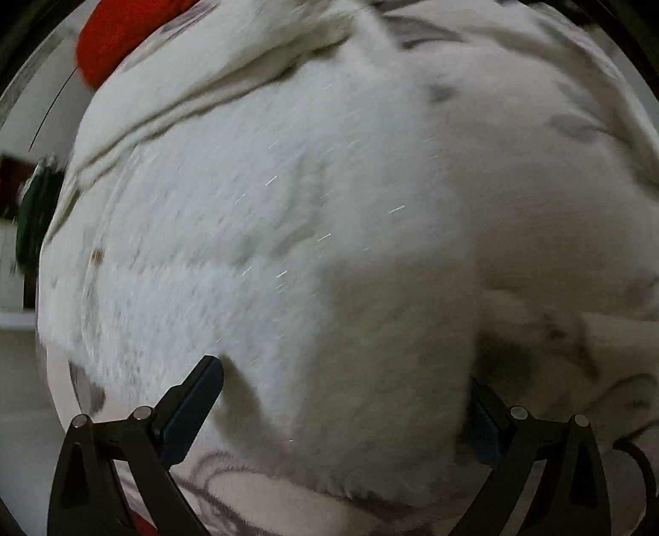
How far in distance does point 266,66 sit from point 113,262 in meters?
0.193

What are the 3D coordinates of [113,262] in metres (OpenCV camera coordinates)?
(-0.174, -0.007, 0.159)

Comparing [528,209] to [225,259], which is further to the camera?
[225,259]

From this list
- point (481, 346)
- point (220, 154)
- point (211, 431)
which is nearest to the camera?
point (481, 346)

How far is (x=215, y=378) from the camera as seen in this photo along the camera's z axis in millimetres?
107

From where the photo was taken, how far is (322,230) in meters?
0.114

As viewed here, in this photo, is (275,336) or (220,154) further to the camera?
(220,154)

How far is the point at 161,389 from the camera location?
122 millimetres

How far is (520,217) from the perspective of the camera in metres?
0.096

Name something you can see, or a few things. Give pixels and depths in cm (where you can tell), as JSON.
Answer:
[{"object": "flowered blanket", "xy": [559, 214]}, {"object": "large fuzzy white garment", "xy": [260, 229], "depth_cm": 12.2}, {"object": "red garment", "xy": [109, 42]}, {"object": "green garment", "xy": [34, 222]}]

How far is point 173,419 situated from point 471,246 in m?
0.135

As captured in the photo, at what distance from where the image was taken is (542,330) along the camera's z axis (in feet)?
0.280

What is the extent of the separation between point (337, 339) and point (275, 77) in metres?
0.182

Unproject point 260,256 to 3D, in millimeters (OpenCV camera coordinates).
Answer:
(-32, -5, 119)

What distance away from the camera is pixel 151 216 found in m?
0.157

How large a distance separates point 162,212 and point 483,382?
211 mm

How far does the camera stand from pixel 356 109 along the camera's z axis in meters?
0.122

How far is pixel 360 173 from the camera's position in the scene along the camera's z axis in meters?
0.113
